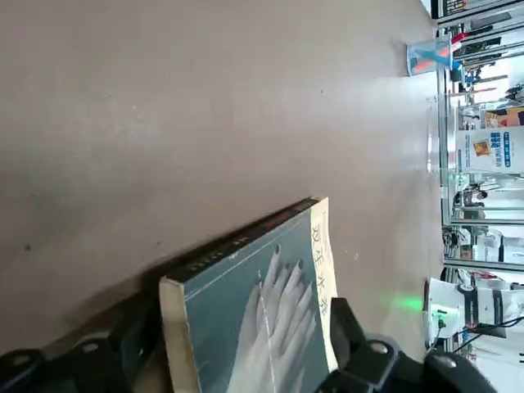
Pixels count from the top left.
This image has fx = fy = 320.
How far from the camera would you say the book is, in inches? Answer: 6.9 in
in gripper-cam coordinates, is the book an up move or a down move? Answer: Down
